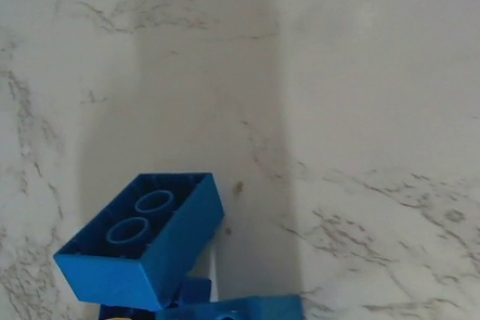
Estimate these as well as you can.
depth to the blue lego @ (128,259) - 12 cm
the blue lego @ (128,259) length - 6 cm
